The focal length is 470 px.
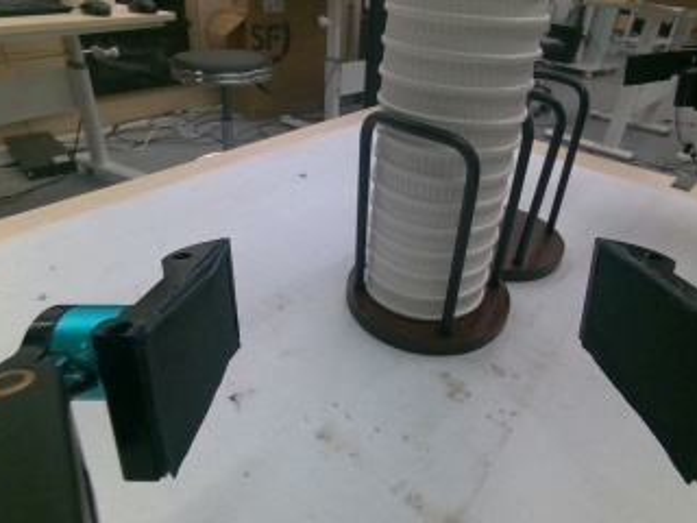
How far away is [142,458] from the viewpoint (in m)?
0.072

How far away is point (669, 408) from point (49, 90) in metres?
2.086

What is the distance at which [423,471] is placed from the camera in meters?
0.214

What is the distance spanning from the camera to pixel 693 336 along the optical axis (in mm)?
69

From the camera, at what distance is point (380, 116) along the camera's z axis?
0.232 metres

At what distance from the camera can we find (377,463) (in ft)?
0.712

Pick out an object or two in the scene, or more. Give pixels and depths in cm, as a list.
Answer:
- brown cardboard box (282, 51): 255.5 cm

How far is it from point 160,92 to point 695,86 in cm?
276.9

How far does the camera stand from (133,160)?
212.2 cm

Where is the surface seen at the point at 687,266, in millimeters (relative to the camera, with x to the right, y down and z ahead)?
(279, 5, 375)

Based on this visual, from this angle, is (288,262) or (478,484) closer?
(478,484)

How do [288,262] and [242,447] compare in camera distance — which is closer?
[242,447]

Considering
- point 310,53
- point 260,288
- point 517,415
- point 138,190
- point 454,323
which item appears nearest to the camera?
point 517,415

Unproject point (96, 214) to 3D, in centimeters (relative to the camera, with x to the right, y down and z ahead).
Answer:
(-20.8, -3.9, 40.0)

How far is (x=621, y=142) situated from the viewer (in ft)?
8.800

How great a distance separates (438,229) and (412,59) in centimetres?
8.6

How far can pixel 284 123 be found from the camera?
2631 millimetres

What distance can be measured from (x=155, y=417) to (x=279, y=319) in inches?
9.06
